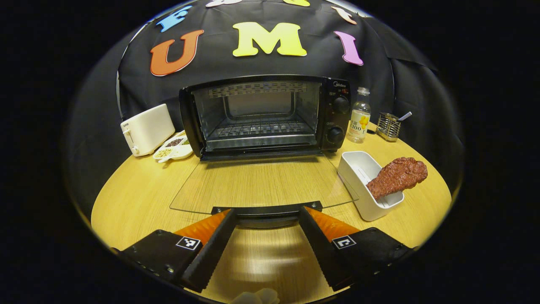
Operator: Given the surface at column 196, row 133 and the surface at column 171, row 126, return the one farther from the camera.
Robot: surface at column 171, row 126
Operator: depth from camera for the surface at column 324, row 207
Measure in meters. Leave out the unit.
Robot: 0.17
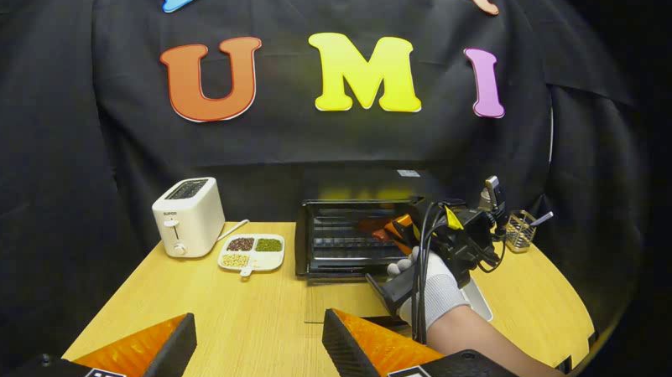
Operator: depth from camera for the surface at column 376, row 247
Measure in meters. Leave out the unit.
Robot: 0.56
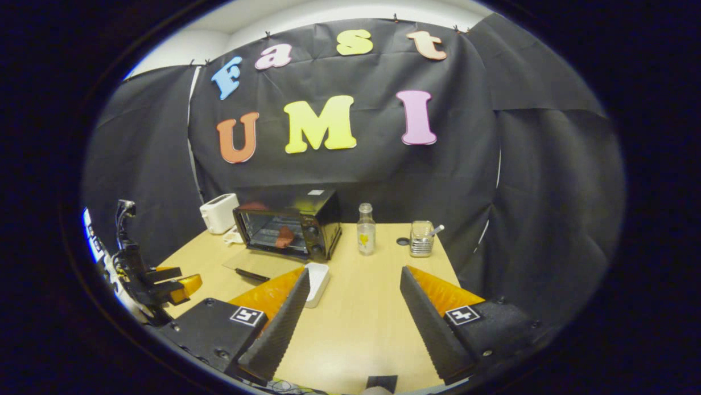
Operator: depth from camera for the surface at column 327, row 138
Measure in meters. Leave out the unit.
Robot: 0.78
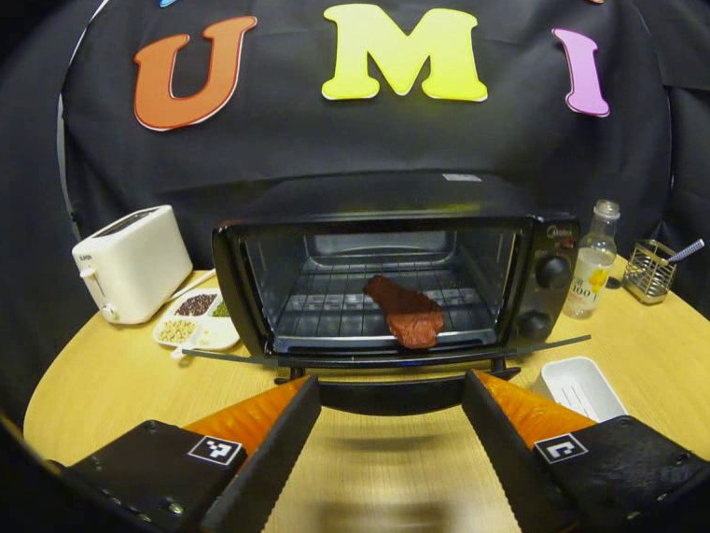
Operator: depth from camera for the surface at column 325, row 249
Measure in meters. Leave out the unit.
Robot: 0.46
